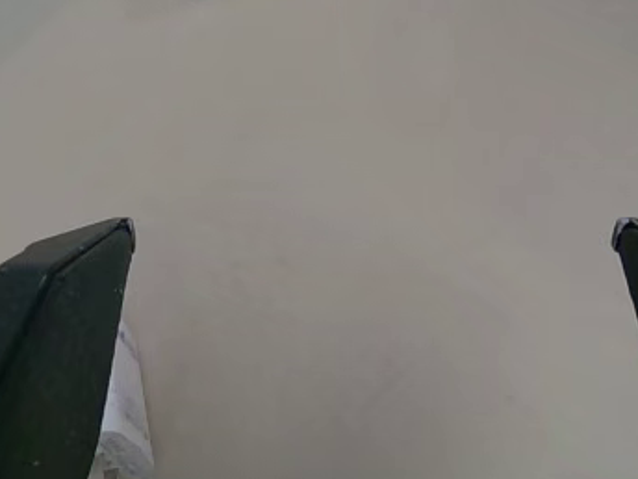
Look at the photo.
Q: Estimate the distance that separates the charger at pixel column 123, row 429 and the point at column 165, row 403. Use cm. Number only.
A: 3.2
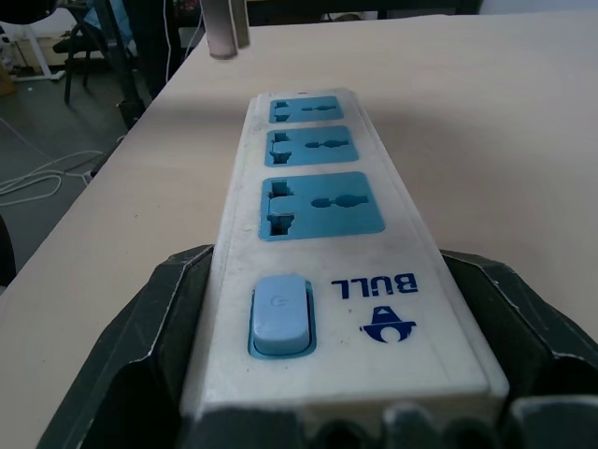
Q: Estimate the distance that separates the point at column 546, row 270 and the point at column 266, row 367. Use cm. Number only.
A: 13.5
